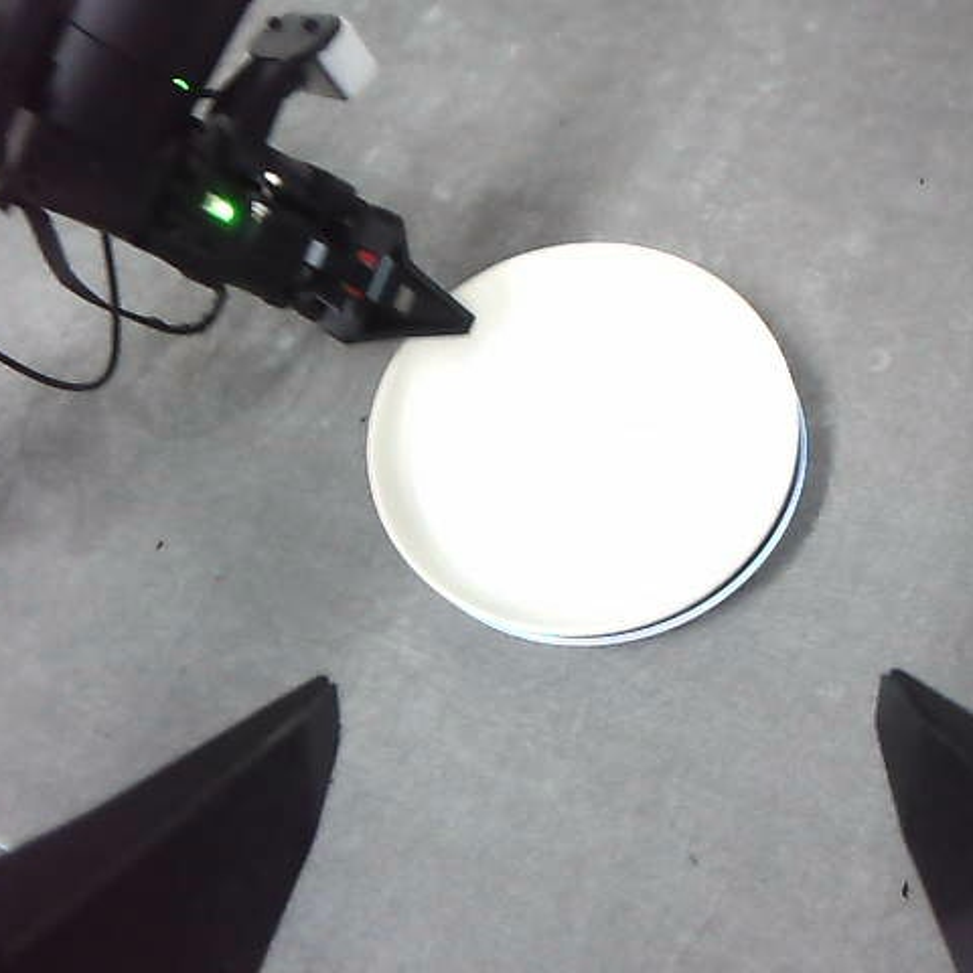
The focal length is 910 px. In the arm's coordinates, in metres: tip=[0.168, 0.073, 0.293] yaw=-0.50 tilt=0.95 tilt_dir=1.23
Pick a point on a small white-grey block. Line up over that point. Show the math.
Small white-grey block: at (325, 57)
Where the gripper would land: (753, 939)
Offset right in the image ≈ -0.136 m
Offset up in the image ≈ 0.304 m
Image right, in the arm's axes = (cos(yaw), sin(yaw)) = (cos(-0.50), sin(-0.50)) = (0.878, -0.479)
Image up, in the arm's axes = (-sin(yaw), cos(yaw)) = (0.479, 0.878)
Move = offset right × image right + offset up × image up = -0.136 × (0.878, -0.479) + 0.304 × (0.479, 0.878) = (0.026, 0.332) m
Target = tip + move = (0.168, 0.073) + (0.026, 0.332) = (0.194, 0.405) m
Distance to move = √(0.026² + 0.332²) = 0.333 m
Lined up already (within 0.02 m)? 0.333 ≥ 0.02, so no
